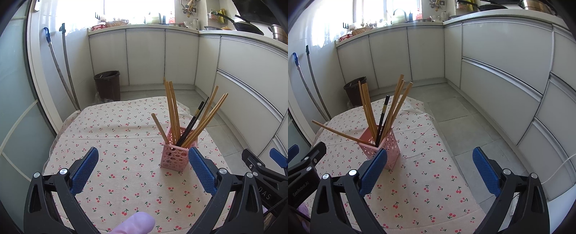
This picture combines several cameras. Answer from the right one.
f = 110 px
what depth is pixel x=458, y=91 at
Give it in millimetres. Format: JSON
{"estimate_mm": 1099}

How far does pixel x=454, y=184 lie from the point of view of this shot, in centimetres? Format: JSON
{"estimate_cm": 22.8}

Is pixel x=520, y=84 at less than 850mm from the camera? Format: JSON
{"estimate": true}

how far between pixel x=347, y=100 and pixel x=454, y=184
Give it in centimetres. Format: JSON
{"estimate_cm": 129.8}

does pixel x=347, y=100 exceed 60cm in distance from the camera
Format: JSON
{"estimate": true}

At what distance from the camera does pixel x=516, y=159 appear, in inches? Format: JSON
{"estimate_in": 19.5}

